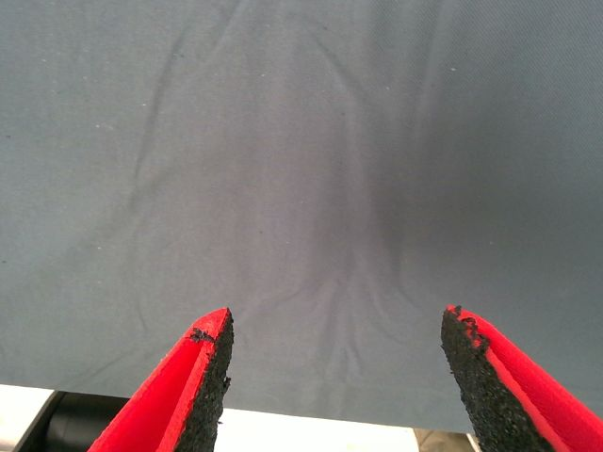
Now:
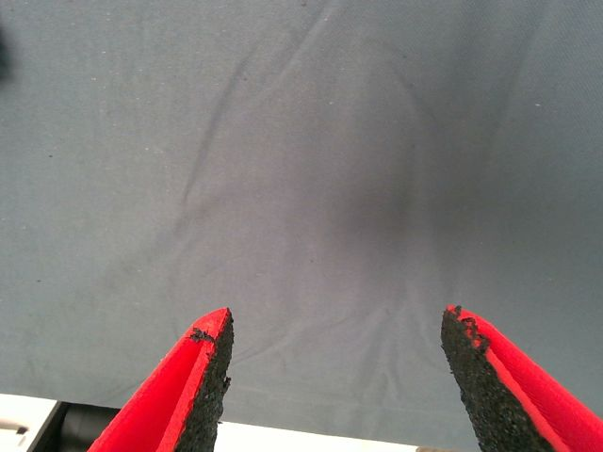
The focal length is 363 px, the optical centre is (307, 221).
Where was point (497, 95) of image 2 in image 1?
[415, 61]
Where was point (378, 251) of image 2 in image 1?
[322, 220]
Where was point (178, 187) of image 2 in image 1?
[129, 163]
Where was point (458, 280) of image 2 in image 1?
[403, 246]
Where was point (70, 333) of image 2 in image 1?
[37, 315]
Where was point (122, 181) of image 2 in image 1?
[77, 158]
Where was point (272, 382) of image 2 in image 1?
[236, 360]
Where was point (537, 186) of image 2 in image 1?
[465, 149]
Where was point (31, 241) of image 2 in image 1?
out of view
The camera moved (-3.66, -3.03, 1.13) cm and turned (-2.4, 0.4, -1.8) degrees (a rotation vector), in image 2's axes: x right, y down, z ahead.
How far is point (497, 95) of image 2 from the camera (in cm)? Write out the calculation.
Match in image 1: (415, 61)
Lens distortion: small
Without the rotation = (415, 61) rotated by (2.4, -0.4, 1.8) degrees = (420, 46)
Shift in x = 420 - 497 = -77 px
Pixels from centre = 420 - 307 = 113 px
Depth = (focal length × move right - pixels from centre × move ahead) / shift = (363 × (-3.66) - 113 × 1.13) / (-77) = (-1328.58 - 127.69) / (-77) = -1456.27 / (-77) = 18.9 cm
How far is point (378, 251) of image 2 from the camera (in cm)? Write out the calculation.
Match in image 1: (322, 220)
Lens distortion: small
Without the rotation = (322, 220) rotated by (2.4, -0.4, 1.8) degrees = (320, 205)
Shift in x = 320 - 378 = -58 px
Pixels from centre = 320 - 307 = 13 px
Depth = (focal length × move right - pixels from centre × move ahead) / shift = (363 × (-3.66) - 13 × 1.13) / (-58) = (-1328.58 - 14.69) / (-58) = -1343.27 / (-58) = 23.2 cm
